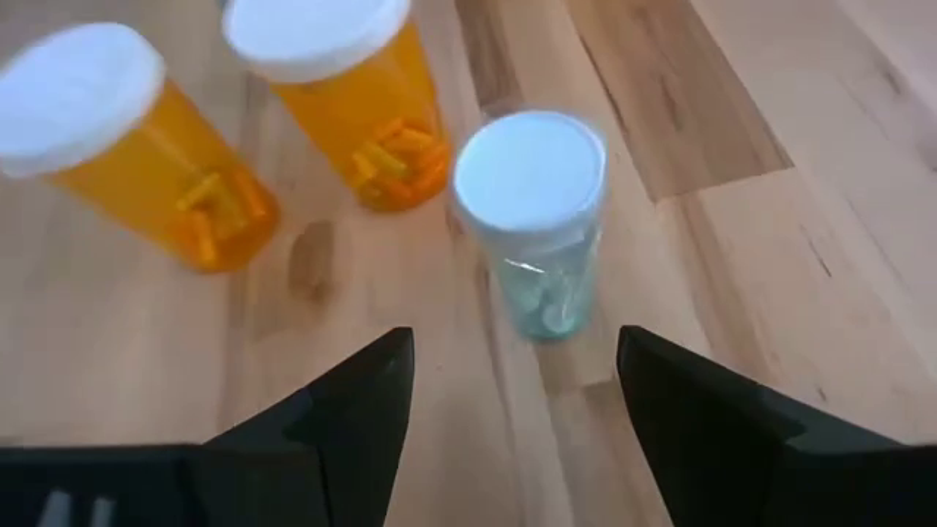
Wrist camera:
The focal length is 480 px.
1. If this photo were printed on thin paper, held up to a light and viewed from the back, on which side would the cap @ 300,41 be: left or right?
right
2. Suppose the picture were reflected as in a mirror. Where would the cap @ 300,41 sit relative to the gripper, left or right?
right
